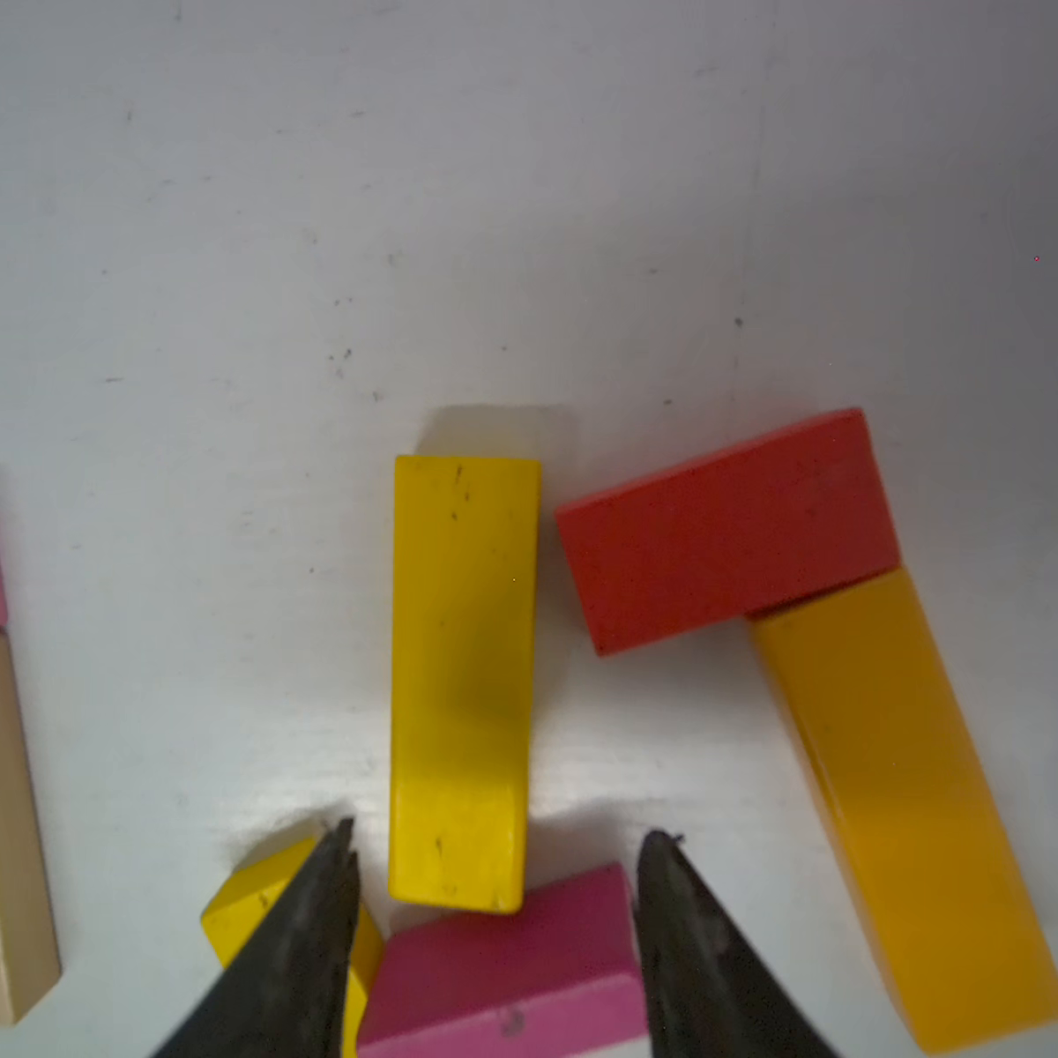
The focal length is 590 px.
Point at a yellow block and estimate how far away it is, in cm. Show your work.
Position in the image: (846, 651)
Edge pixels: (834, 847), (988, 789)
Size in pixels = sqrt((988 - 834)^2 + (847 - 789)^2) = 165 px
True size ≈ 3.1 cm
Depth = focal length * true size / size in pixels = 590 * 3.1 / 165 = 11.1 cm
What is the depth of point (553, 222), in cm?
12.8
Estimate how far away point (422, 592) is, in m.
0.124
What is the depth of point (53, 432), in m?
0.145
